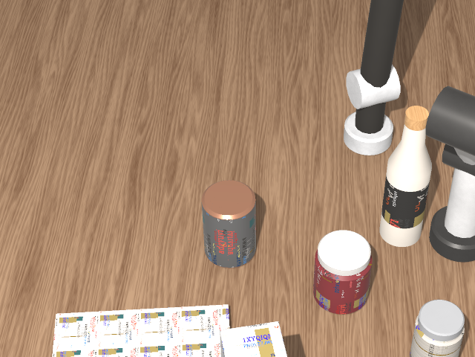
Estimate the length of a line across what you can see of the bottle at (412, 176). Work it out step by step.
Actual span ~ 5.8 cm
Edge pixels: (387, 173), (429, 178)
Span in pixels = sqrt((429 - 387)**2 + (178 - 173)**2) = 42 px
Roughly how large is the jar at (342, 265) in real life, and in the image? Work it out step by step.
Actual span ~ 11.4 cm
Edge pixels: (337, 313), (346, 231)
Span in pixels = sqrt((346 - 337)**2 + (313 - 231)**2) = 82 px
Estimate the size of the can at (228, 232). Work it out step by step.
Actual span ~ 12.5 cm
Edge pixels: (228, 180), (228, 267)
Span in pixels = 267 - 180 = 87 px
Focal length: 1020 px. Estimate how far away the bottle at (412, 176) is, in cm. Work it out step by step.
Distance = focal length * actual span / span in pixels = 1020 * 5.8 / 42 = 140.9 cm
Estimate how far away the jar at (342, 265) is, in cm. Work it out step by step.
Distance = focal length * actual span / span in pixels = 1020 * 11.4 / 82 = 141.8 cm
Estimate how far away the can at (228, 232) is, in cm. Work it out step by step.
Distance = focal length * actual span / span in pixels = 1020 * 12.5 / 87 = 146.6 cm
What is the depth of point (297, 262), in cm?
145.6
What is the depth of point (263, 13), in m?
1.87
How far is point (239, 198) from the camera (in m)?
1.39
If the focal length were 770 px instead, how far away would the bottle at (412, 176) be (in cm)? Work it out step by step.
Distance = focal length * actual span / span in pixels = 770 * 5.8 / 42 = 106.3 cm
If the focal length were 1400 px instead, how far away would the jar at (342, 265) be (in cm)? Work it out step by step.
Distance = focal length * actual span / span in pixels = 1400 * 11.4 / 82 = 194.6 cm
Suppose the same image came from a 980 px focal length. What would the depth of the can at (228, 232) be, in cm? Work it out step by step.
Distance = focal length * actual span / span in pixels = 980 * 12.5 / 87 = 140.8 cm
